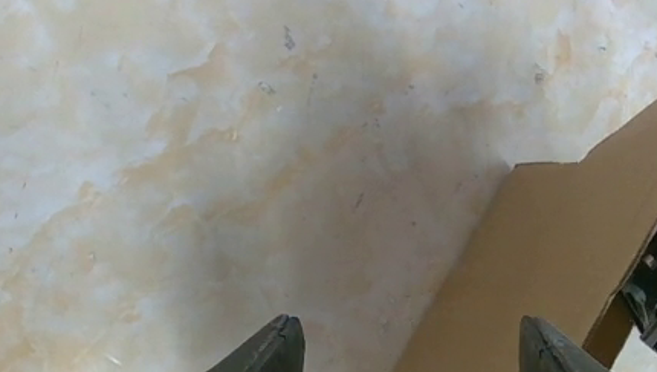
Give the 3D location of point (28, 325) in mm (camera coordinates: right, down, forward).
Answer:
(-112, 53, 260)

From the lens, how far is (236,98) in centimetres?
29.8

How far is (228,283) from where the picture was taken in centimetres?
29.4

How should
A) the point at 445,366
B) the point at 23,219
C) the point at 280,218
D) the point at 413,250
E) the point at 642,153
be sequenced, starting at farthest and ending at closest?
the point at 413,250 → the point at 280,218 → the point at 445,366 → the point at 23,219 → the point at 642,153

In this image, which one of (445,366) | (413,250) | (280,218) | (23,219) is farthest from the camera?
(413,250)

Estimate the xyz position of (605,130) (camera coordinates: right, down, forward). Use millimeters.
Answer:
(174, -35, 401)

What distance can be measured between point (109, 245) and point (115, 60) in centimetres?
7.3

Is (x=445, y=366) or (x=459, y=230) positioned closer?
(x=445, y=366)

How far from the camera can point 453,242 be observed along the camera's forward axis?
0.347 m

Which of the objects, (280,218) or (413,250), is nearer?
(280,218)

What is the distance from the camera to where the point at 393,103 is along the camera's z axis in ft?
1.094

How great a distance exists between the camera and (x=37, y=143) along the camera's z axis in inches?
10.40

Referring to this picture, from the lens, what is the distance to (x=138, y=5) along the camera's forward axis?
28.2cm

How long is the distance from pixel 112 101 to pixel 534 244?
181 mm

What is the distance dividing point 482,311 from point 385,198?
7.8 centimetres

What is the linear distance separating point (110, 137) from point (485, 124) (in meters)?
0.191

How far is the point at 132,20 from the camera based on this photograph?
0.920ft

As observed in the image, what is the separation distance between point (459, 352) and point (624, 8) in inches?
10.30

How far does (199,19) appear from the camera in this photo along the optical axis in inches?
11.52

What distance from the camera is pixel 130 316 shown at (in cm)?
27.6

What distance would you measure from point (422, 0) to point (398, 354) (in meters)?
0.180

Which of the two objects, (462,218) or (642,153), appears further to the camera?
(462,218)

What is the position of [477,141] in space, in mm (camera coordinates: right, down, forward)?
(82, -24, 356)
